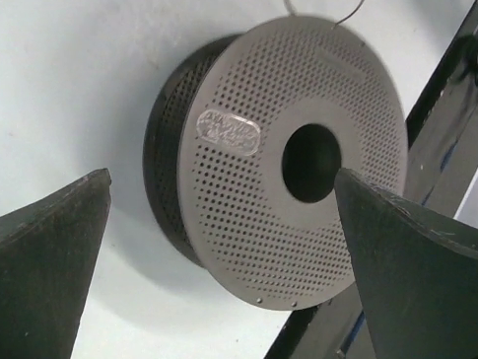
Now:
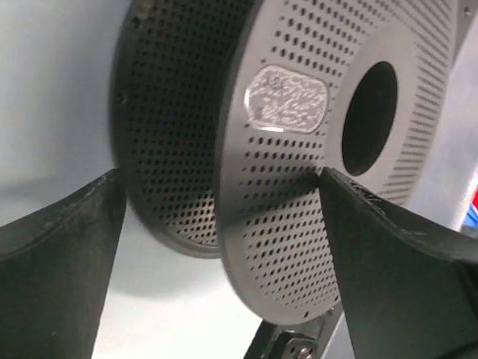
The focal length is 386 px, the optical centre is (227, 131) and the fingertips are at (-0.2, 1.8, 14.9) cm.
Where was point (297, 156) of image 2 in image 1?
[236, 166]
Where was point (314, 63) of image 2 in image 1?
[245, 113]
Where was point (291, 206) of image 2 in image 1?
[234, 200]
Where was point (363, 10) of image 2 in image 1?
[285, 88]
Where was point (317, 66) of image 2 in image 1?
[248, 115]
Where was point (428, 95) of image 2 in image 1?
[379, 157]
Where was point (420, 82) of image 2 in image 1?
[364, 145]
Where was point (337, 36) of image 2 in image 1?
[264, 100]
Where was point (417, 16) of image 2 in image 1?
[345, 97]
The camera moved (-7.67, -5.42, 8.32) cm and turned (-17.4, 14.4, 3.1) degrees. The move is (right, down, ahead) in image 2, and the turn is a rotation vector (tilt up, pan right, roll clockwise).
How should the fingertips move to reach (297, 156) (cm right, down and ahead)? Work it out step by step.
Same point in image 1: (236, 166)
Lens distortion: small
With the camera's turn undone = (236, 166) rotated by (17.4, -14.4, -3.1) degrees = (135, 48)
Disparity in x = 135 − 297 = -162 px
Pixels from centre = 135 − 227 = -92 px
Depth = (focal length × move right − pixels from centre × move ahead) / disparity = (386 × (-7.67) − (-92) × 8.32) / (-162) = (-2960.62 − (-765.44)) / (-162) = -2195.18 / (-162) = 13.6 cm
Right of the camera = (x − centre x) × depth / focal length = (297 − 227) × 13.6 / 386 = 2.5 cm
Down from the camera = (y − centre y) × depth / focal length = (156 − 131) × 13.6 / 386 = 0.9 cm
From the fingertips = (right, down, depth) − fingertips = (2.5, 0.9, 13.6) − (-0.2, 1.8, 14.9) = (2.7, -0.9, -1.3) cm
Would closing now pinch that exact spot? maybe
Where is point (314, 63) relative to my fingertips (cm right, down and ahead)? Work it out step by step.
Same point in image 1: (245, 113)
Lens distortion: small
With the camera's turn undone = (245, 113) rotated by (17.4, -14.4, -3.1) degrees = (140, -11)
Disparity in x = 140 − 314 = -174 px
Pixels from centre = 140 − 227 = -87 px
Depth = (focal length × move right − pixels from centre × move ahead) / disparity = (386 × (-7.67) − (-87) × 8.32) / (-174) = (-2960.62 − (-723.84)) / (-174) = -2236.78 / (-174) = 12.9 cm
Right of the camera = (x − centre x) × depth / focal length = (314 − 227) × 12.9 / 386 = 2.9 cm
Down from the camera = (y − centre y) × depth / focal length = (63 − 131) × 12.9 / 386 = -2.3 cm
From the fingertips = (right, down, depth) − fingertips = (2.9, -2.3, 12.9) − (-0.2, 1.8, 14.9) = (3.1, -4.1, -2.0) cm
Would closing now pinch that exact spot? no
